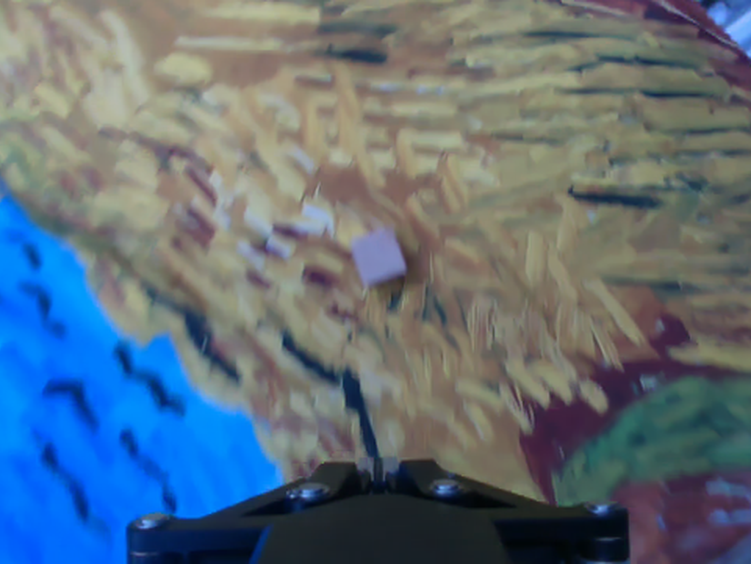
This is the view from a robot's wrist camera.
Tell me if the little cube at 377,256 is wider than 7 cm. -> nope
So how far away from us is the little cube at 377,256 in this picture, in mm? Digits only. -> 456
